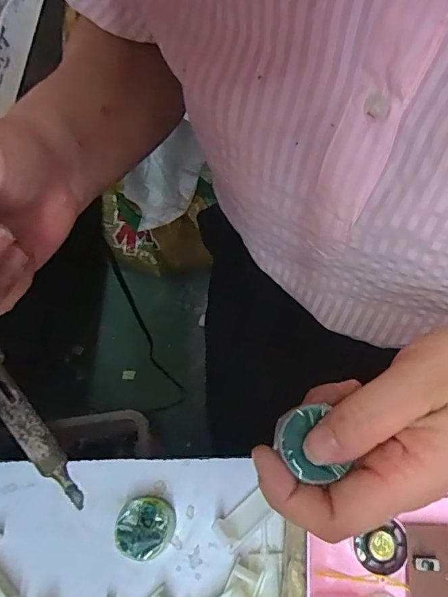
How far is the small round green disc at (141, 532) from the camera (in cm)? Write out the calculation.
Edges: (144, 495), (144, 561)
Physical span ≈ 4.0 cm
Span in pixels = 561 − 495 = 66 px
Focal length ≈ 450 px
Depth = focal length × physical span / span in pixels = 450 × 4.0 / 66 = 27.3 cm
